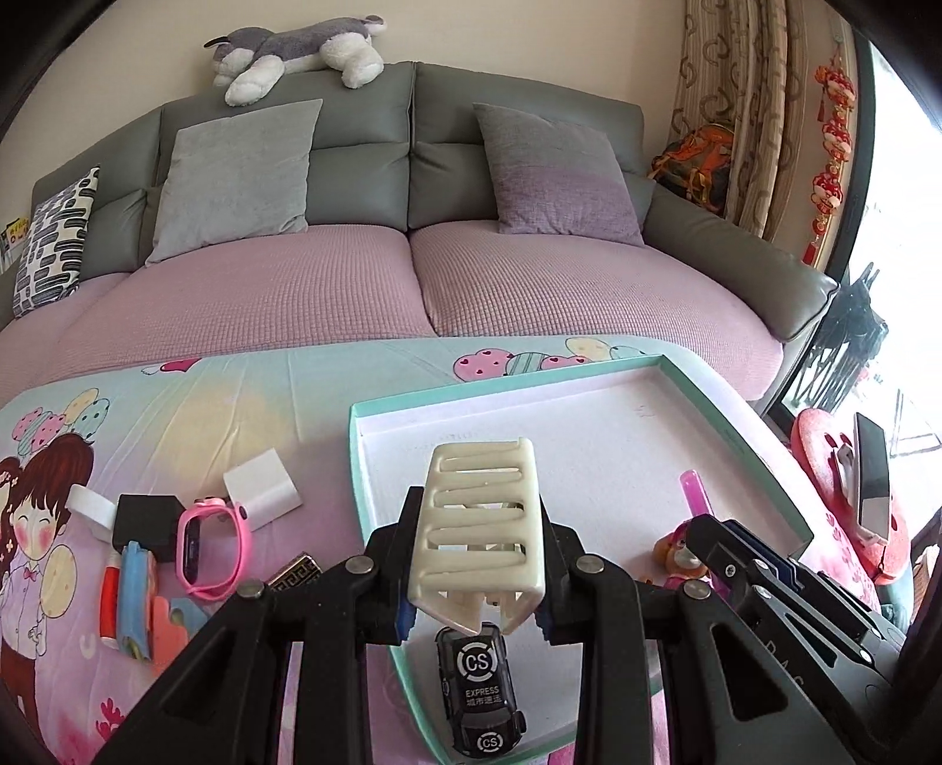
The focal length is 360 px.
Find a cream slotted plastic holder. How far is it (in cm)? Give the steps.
Pixel: (480, 518)
Edges: (416, 536), (543, 536)
Size in pixels = 543 - 416 = 127 px
True size ~ 3.1 cm
Depth = focal length * true size / size in pixels = 360 * 3.1 / 127 = 8.8 cm
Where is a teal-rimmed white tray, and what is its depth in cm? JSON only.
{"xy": [589, 439], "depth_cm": 26.9}
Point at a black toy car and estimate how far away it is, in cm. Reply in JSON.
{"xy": [480, 689], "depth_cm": 12.0}
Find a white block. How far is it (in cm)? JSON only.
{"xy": [262, 486], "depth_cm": 19.1}
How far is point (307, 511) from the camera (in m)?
0.21
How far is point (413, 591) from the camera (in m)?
0.07
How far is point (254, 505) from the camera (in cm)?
18.3
